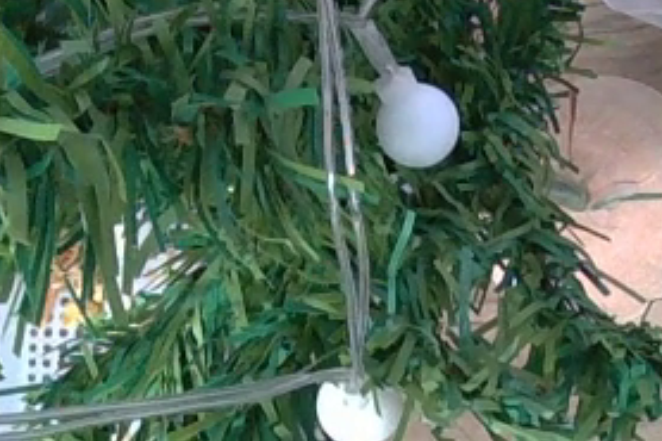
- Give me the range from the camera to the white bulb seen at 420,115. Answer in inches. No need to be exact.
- 7 inches.
